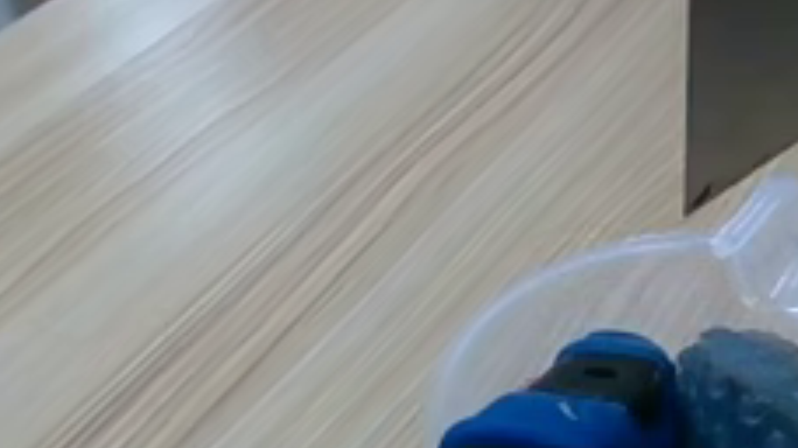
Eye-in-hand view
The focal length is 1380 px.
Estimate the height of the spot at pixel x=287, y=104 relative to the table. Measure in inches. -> Its height is 0.0 inches.
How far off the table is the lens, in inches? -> It's 9.4 inches up.
